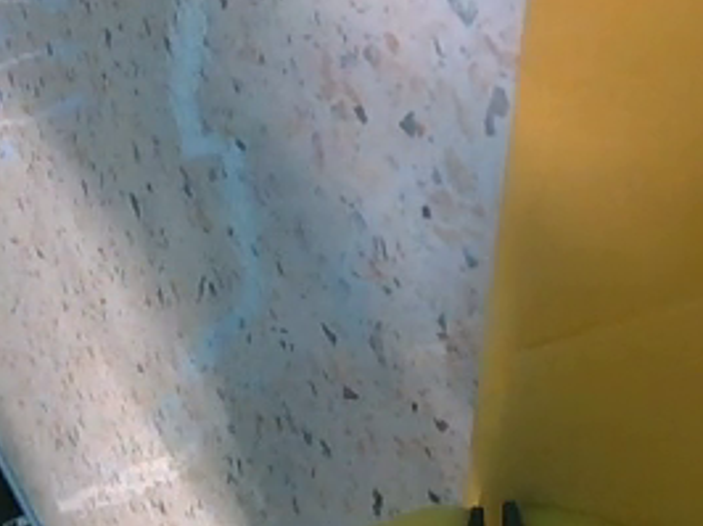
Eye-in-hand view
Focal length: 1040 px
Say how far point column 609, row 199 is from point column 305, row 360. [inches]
~2.7 inches
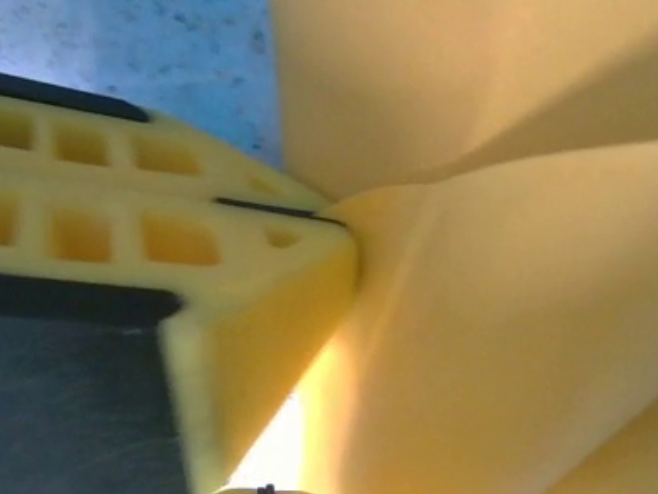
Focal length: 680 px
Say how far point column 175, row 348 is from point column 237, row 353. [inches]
~0.4 inches
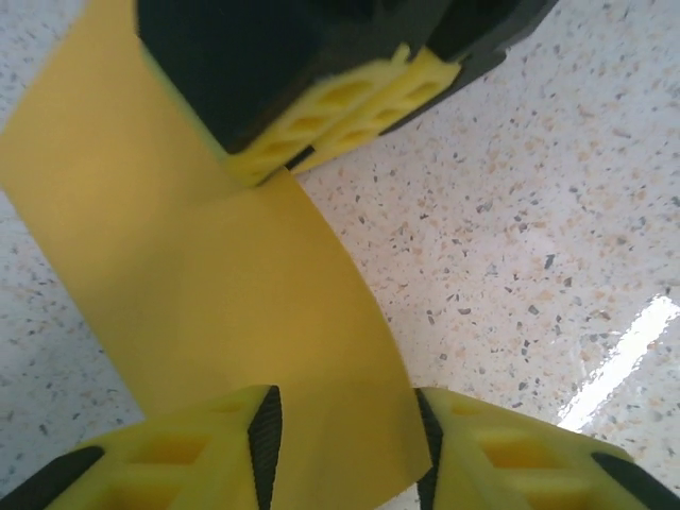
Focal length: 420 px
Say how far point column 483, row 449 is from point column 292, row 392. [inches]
~3.0 inches
